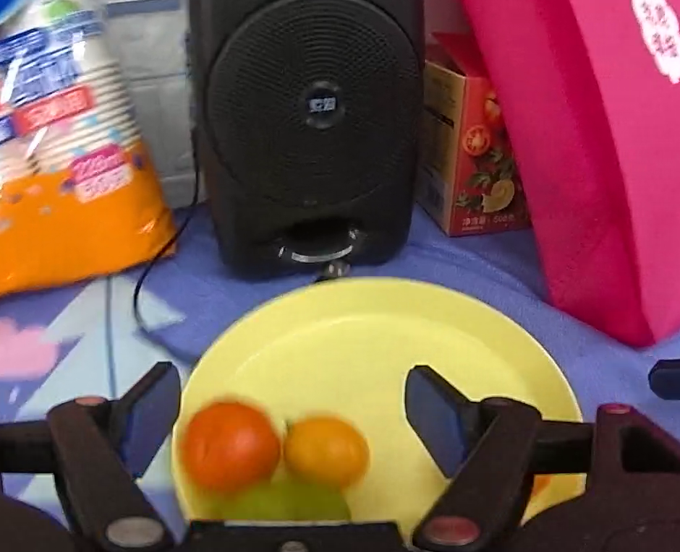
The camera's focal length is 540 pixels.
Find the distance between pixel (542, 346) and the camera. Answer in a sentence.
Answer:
The camera sees pixel (542, 346) at a depth of 11.2in.
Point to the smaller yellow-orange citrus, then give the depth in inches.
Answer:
(326, 451), 8.1in
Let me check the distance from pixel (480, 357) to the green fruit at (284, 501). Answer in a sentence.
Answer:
The distance of pixel (480, 357) from the green fruit at (284, 501) is about 5.3in.
